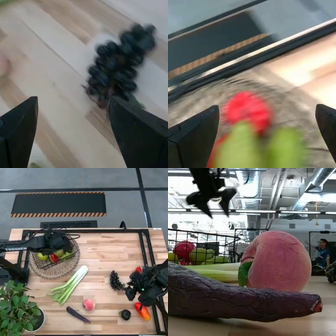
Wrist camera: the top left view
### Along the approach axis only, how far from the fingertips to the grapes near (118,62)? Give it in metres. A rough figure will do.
0.13

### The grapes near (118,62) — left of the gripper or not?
No

